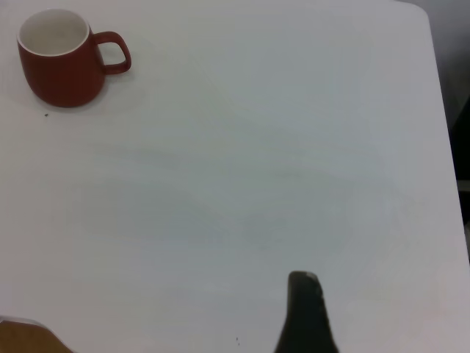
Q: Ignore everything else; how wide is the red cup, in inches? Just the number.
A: 4
